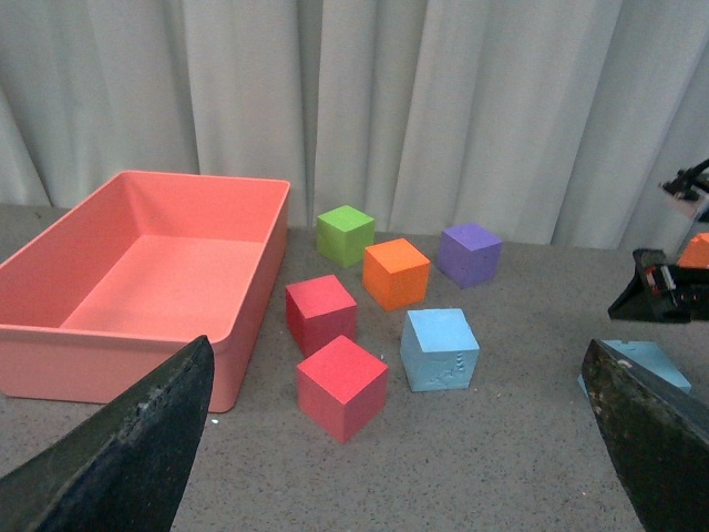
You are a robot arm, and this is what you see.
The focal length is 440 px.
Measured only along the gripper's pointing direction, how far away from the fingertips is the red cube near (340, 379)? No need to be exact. The red cube near (340, 379): 8 inches.
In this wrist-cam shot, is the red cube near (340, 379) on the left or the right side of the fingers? It's left for the red cube near (340, 379).
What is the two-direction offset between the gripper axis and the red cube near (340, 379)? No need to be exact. You'd move 1 inch to the left and 8 inches down.
